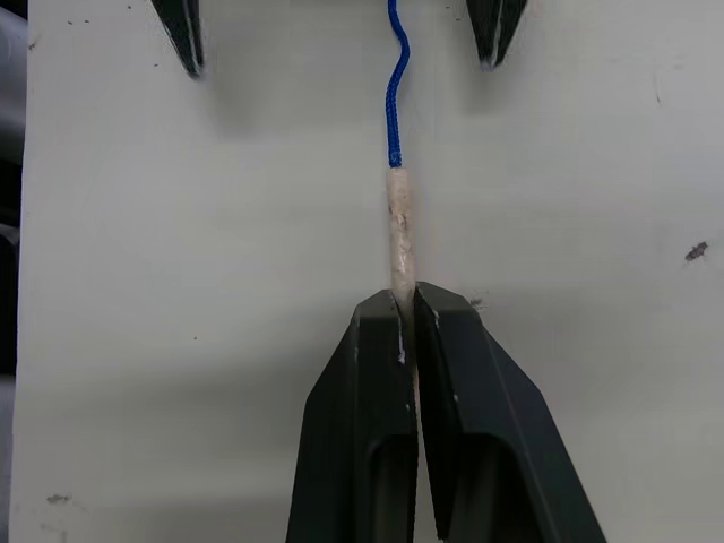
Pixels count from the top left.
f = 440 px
the camera and point <257, 378> more than 20 cm apart?
no
Please tell me the depth of point <174, 480> as seen from the camera. I need it in cm.
9.1 cm
How much distance separates the camera from point <31, 422> in cm?
9.2 cm
what depth is point <440, 145> at
I need it in cm.
11.0 cm
Looking at this photo, what's the depth of point <397, 153> in cm?
10.7 cm
